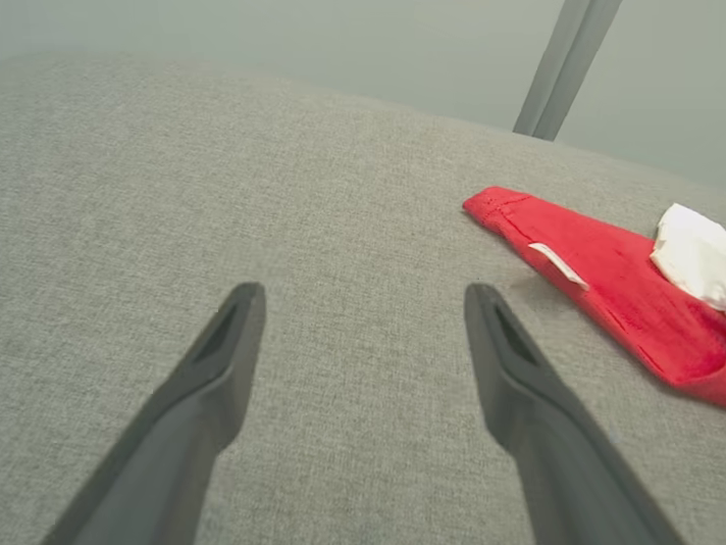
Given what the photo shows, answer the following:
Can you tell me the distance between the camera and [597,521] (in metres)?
0.06

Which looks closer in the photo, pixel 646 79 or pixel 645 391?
pixel 645 391

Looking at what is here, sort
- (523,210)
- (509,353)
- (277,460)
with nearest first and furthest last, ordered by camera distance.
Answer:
(509,353), (277,460), (523,210)

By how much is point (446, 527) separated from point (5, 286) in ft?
0.62

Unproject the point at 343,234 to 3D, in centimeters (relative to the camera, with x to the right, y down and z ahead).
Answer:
(-1.0, -2.0, 25.5)

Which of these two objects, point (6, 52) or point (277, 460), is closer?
point (277, 460)

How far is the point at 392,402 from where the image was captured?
7.43 inches

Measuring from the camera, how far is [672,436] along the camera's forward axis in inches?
7.96

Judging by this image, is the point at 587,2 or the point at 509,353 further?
the point at 587,2

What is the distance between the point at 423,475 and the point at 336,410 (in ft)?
0.12

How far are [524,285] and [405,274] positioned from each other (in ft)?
0.20

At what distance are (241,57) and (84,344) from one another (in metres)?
0.63

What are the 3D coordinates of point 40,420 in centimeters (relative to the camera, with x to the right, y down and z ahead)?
(-10.7, 4.9, 16.0)

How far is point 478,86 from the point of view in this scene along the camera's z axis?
0.71 meters

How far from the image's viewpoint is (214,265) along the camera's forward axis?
22.2 centimetres

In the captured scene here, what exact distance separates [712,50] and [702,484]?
69.0cm

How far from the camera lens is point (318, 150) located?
1.042 feet

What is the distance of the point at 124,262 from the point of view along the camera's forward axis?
0.21 meters

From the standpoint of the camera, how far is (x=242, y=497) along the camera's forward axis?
0.513ft

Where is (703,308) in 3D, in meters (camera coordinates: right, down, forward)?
(0.162, 0.017, 0.239)

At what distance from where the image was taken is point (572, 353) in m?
0.22

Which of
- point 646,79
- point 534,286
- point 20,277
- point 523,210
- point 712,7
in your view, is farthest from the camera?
point 646,79

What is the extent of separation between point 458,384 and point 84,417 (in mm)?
137
